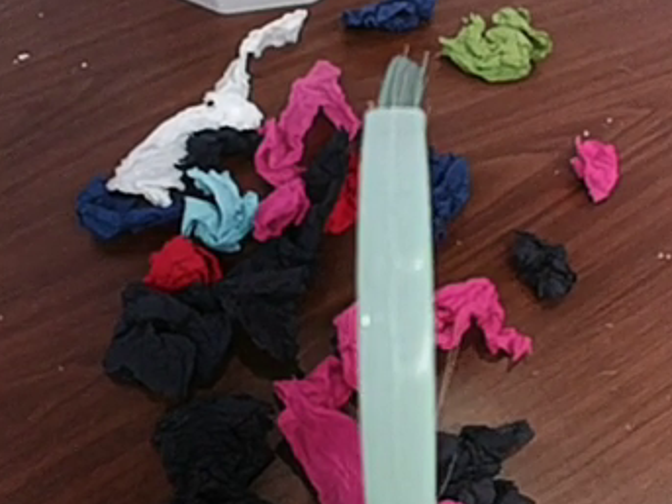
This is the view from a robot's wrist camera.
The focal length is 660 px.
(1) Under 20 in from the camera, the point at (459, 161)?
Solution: Yes
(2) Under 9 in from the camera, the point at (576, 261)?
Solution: No
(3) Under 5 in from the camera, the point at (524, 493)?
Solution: No
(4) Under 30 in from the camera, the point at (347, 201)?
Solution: Yes
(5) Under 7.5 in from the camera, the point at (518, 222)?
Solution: No
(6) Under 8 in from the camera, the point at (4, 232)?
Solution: No
